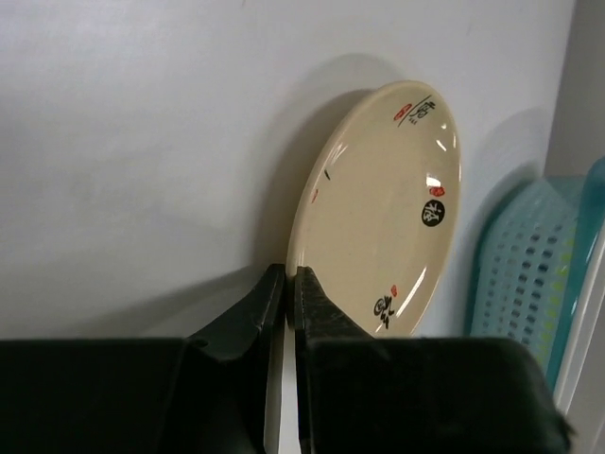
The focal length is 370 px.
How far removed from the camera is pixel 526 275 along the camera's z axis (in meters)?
0.294

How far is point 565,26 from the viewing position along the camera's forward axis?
0.373 meters

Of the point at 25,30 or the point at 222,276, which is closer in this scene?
the point at 25,30

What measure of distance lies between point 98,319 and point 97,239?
2.4 centimetres

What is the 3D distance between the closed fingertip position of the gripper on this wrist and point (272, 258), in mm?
9

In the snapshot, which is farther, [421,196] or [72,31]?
[421,196]

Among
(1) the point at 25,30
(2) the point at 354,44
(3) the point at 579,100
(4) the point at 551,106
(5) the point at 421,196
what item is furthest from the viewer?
(3) the point at 579,100

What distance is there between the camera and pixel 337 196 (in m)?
0.157

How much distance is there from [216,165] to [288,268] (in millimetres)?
44

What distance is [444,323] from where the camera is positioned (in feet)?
1.073

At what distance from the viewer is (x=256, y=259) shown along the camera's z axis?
145 millimetres

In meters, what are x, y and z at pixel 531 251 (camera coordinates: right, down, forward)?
(0.180, 0.015, 0.292)

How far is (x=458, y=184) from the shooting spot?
0.221 meters

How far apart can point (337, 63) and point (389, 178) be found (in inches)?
2.46

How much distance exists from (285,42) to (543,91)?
14.01 inches

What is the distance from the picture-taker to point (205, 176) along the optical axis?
12.0cm

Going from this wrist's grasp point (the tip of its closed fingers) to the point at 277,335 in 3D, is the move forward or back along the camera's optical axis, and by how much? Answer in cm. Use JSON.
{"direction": "back", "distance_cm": 4.8}

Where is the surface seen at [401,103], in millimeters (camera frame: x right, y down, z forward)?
(43, -57, 163)

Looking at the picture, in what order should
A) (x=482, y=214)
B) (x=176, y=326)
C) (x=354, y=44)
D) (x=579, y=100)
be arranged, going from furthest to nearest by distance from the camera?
(x=579, y=100) → (x=482, y=214) → (x=354, y=44) → (x=176, y=326)

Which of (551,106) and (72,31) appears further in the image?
(551,106)

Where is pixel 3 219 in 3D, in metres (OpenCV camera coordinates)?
(-0.070, -0.003, 0.085)

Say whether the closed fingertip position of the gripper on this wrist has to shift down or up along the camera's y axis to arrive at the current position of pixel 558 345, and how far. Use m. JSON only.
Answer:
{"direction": "down", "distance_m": 0.071}

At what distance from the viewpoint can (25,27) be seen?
0.080 meters

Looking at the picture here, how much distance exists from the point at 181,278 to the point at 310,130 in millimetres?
73

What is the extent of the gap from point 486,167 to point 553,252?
83mm

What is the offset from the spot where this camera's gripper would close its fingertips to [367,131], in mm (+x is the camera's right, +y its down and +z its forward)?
(33, -60, 10)

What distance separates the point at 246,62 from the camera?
12.0cm
